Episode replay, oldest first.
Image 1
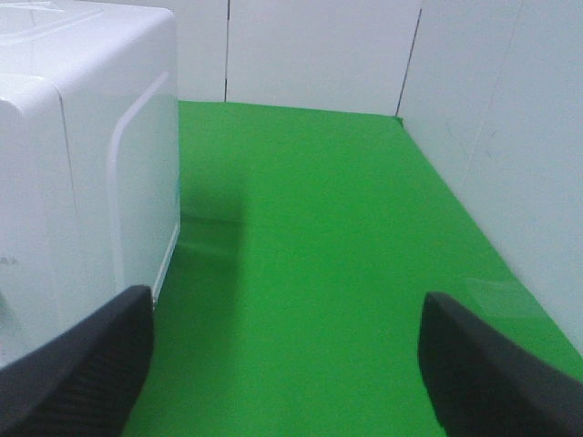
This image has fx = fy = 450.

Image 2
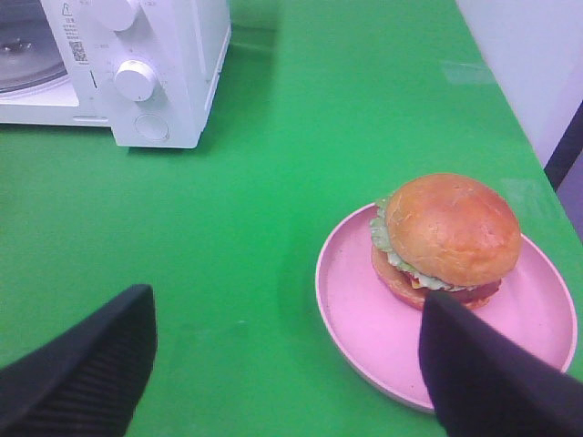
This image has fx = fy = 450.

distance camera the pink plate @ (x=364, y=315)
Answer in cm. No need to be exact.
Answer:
38
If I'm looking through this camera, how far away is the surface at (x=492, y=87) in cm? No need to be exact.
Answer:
63
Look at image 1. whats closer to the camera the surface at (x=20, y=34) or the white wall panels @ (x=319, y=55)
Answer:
surface at (x=20, y=34)
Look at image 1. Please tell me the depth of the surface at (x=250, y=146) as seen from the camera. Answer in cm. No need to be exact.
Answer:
75
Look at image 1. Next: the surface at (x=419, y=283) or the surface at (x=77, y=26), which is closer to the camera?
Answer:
surface at (x=77, y=26)
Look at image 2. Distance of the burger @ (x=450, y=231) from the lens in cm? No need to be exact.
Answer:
34
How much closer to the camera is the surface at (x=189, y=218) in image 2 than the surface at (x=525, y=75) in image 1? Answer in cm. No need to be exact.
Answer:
7
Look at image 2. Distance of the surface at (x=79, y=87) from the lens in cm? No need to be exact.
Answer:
46
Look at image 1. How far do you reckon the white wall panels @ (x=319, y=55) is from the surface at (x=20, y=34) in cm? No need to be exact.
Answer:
70
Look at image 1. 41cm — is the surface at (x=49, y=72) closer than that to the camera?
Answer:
Yep
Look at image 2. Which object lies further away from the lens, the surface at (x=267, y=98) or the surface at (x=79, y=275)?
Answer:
surface at (x=267, y=98)
